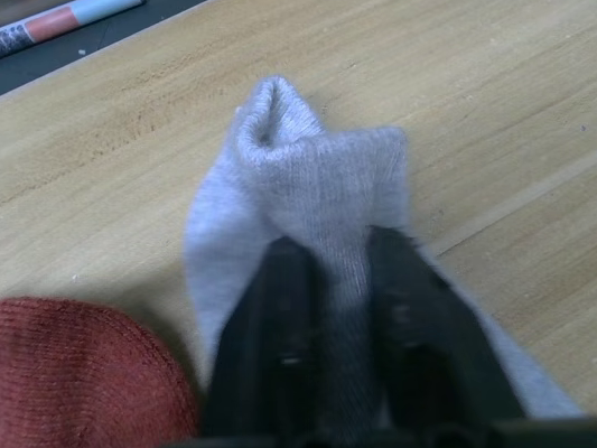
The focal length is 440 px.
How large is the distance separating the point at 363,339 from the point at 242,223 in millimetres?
37

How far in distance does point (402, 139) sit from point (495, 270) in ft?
0.139

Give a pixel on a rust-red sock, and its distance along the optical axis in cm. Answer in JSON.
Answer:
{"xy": [52, 383], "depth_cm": 9.6}

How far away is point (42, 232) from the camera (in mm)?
119

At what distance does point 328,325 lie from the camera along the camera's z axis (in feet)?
0.296

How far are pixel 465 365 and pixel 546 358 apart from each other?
0.051m

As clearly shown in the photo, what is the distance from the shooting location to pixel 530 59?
133mm

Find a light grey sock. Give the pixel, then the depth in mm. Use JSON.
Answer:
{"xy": [302, 192], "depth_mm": 92}

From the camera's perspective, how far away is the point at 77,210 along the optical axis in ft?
0.399

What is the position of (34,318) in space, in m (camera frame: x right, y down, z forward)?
(-0.060, 0.021, 0.100)

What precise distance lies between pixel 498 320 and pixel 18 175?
0.134m

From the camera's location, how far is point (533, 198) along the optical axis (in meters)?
0.118

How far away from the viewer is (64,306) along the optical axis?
10.1 cm

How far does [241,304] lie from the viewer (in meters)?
0.082

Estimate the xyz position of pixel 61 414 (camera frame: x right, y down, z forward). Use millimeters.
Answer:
(-51, 41, 95)

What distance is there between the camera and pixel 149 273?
0.116 meters

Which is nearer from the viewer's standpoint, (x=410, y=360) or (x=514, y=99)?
(x=410, y=360)

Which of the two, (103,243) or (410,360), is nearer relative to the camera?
(410,360)

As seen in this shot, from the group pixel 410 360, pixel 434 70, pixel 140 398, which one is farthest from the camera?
pixel 434 70
